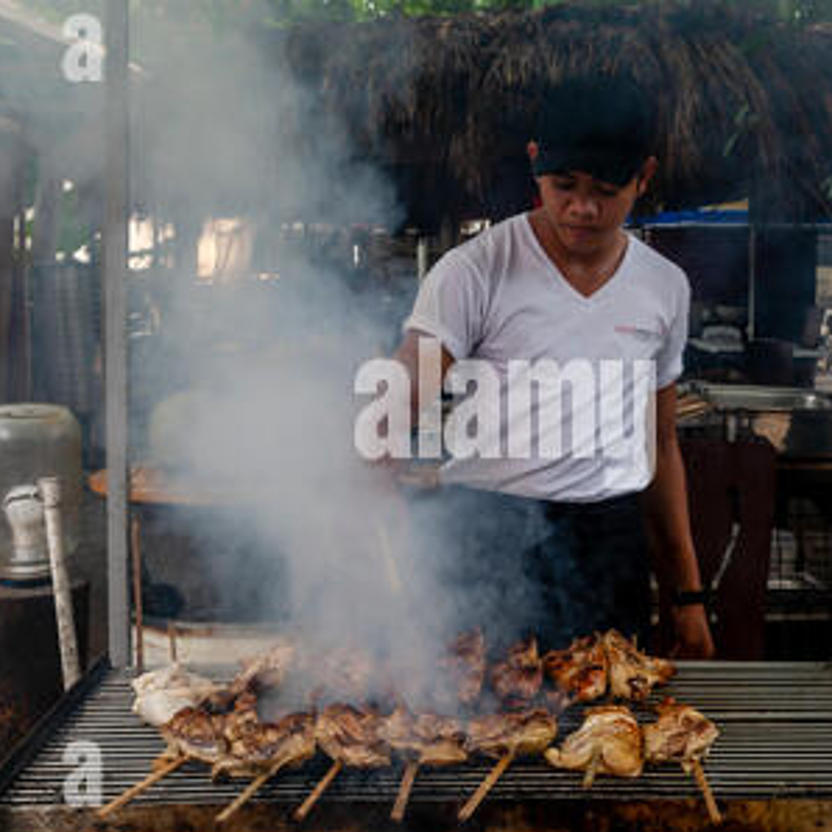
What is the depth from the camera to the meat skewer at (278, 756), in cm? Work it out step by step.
Edges: (215, 817), (317, 741)
Real size parallel to the image plane: about 26.2 cm
Size in pixels = sqrt((317 - 215)^2 + (817 - 741)^2) = 127 px
Focal length: about 990 px
Distance from the camera = focal length * real size / size in pixels = 990 * 26.2 / 127 = 204.2 cm
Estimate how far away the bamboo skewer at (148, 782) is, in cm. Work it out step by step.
Edges: (96, 814), (179, 754)
Real size parallel to the image plane: about 20.3 cm
Size in pixels = sqrt((179 - 96)^2 + (814 - 754)^2) = 102 px
Distance from the camera = focal length * real size / size in pixels = 990 * 20.3 / 102 = 197.0 cm
